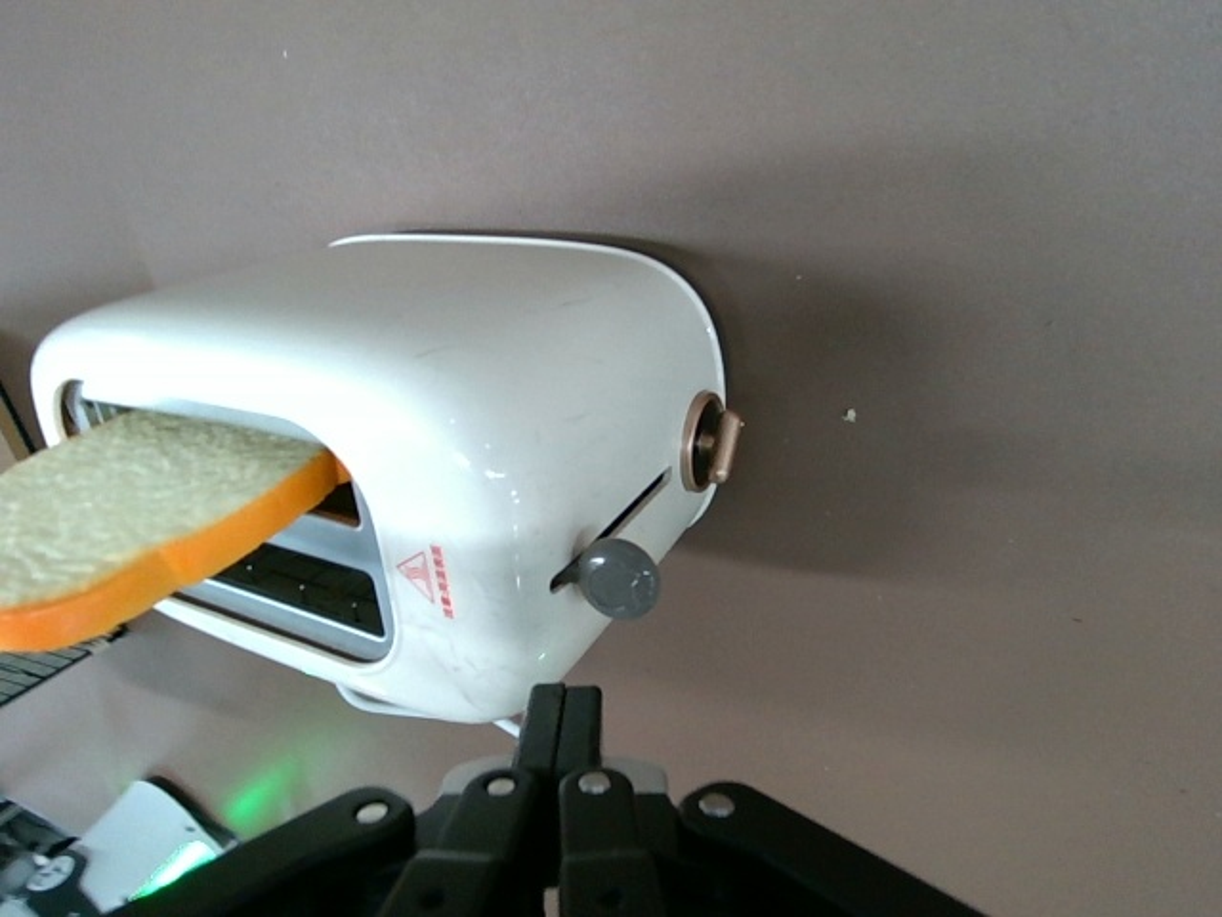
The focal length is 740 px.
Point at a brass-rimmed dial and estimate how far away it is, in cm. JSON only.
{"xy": [709, 442], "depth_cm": 28.5}
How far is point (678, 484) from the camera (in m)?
0.274
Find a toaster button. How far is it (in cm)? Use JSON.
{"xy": [617, 577], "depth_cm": 19.9}
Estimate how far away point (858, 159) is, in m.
0.260
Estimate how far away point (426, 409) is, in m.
0.189
